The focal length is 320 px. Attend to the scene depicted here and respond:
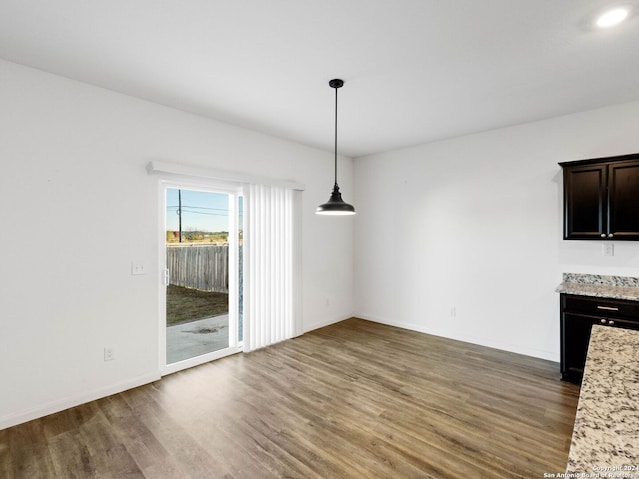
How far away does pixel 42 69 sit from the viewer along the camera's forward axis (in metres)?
2.71

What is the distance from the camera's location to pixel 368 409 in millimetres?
2781

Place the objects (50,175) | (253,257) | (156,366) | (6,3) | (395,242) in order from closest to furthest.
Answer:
1. (6,3)
2. (50,175)
3. (156,366)
4. (253,257)
5. (395,242)

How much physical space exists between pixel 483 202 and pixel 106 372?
15.9 ft

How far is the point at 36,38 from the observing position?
229cm

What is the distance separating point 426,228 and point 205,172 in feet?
10.9

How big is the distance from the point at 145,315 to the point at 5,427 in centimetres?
126

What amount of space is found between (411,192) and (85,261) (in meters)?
4.36

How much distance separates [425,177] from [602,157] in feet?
6.81

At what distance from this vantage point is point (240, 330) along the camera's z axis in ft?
13.9

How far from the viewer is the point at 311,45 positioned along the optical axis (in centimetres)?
238

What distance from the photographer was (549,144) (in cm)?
385

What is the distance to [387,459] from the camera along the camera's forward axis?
217cm

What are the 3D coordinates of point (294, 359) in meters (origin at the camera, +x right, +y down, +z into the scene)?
(-0.31, 1.47, 3.90)

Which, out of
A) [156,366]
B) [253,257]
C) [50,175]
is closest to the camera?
[50,175]

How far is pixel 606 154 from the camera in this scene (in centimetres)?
351

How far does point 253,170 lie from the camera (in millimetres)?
4291

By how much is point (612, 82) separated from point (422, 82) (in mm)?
1751

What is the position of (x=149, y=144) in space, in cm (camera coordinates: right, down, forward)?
(-179, -100, 335)

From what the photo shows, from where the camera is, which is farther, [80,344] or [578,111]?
[578,111]

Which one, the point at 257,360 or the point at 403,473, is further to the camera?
the point at 257,360

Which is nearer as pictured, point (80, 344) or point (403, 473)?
point (403, 473)

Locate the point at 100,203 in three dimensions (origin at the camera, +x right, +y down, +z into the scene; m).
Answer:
(-2.08, -0.34, 3.03)
